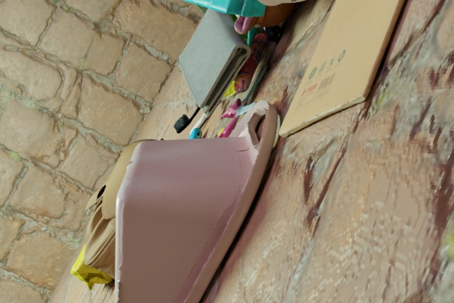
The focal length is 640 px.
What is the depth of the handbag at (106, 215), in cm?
94.6
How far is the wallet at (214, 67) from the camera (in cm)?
78.8
